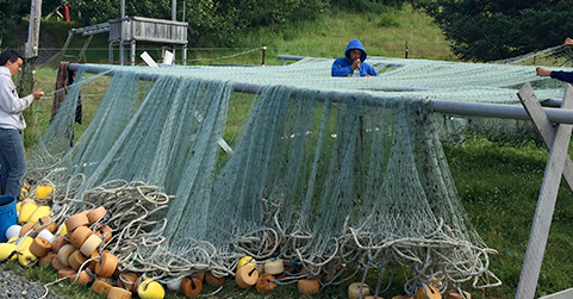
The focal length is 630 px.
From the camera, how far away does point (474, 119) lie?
7.90 meters

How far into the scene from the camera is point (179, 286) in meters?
4.40

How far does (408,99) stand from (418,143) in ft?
0.94

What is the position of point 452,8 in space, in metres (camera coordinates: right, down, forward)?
(3.78, -3.21, 14.36)

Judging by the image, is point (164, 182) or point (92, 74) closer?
point (164, 182)

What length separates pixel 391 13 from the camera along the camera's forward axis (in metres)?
32.5

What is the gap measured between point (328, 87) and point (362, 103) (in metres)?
0.54

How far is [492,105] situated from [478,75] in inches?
93.7

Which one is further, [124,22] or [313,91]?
[124,22]

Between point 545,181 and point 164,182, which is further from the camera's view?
point 164,182

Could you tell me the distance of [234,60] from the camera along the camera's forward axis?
24170 millimetres

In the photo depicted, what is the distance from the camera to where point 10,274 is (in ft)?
15.2

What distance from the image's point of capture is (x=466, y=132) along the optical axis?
8899 millimetres

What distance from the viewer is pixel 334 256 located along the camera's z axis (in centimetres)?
413

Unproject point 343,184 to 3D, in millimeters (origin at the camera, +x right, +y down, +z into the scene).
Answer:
(385, 232, 4242)

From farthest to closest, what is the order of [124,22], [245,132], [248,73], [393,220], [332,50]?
[332,50], [124,22], [248,73], [245,132], [393,220]

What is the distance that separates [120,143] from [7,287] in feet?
5.15

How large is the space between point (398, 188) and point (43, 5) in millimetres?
32001

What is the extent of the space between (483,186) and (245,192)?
3.65 metres

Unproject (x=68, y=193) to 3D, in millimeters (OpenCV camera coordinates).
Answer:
(-1851, 376, 5474)

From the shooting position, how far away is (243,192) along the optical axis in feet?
15.6

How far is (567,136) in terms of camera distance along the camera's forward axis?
11.2 ft

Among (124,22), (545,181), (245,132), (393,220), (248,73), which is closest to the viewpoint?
(545,181)
